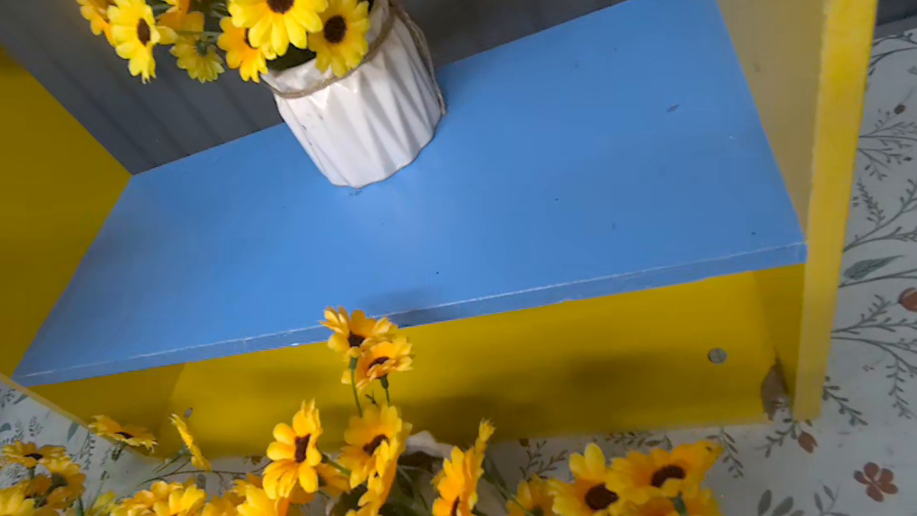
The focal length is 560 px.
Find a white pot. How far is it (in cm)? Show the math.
Pixel: (366, 122)
Endpoints: (302, 144), (426, 52)
Size in pixels = sqrt((426 - 302)^2 + (144 - 52)^2) = 154 px
Physical size: about 9.1 cm
Distance = focal length * physical size / size in pixels = 560 * 9.1 / 154 = 33.1 cm
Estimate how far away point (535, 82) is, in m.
0.344
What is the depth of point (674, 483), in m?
0.174
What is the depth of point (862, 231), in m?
0.352
